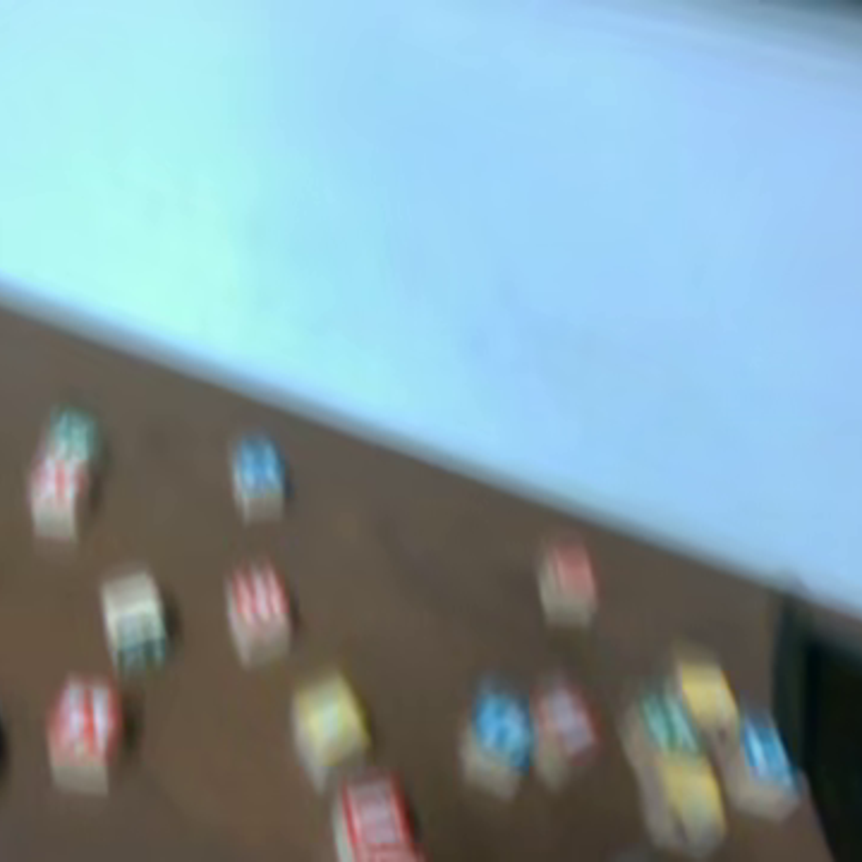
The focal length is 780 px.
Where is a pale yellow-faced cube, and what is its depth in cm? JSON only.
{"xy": [324, 709], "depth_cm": 42.6}
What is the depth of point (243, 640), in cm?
48.0
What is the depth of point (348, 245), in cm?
60.6
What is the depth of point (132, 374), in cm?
69.8
